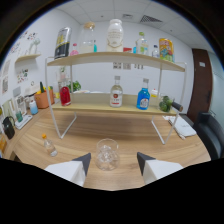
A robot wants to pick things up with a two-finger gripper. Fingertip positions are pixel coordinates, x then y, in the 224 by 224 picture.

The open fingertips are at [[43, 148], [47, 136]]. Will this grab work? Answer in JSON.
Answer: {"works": true}

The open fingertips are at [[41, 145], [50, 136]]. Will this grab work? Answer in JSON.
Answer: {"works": true}

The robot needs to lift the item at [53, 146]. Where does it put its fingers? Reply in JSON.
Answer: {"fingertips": [[40, 143], [54, 141]]}

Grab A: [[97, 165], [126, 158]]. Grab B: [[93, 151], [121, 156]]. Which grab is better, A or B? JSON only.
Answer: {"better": "B", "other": "slips"}

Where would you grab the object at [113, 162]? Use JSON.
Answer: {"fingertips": [[92, 154], [122, 154]]}

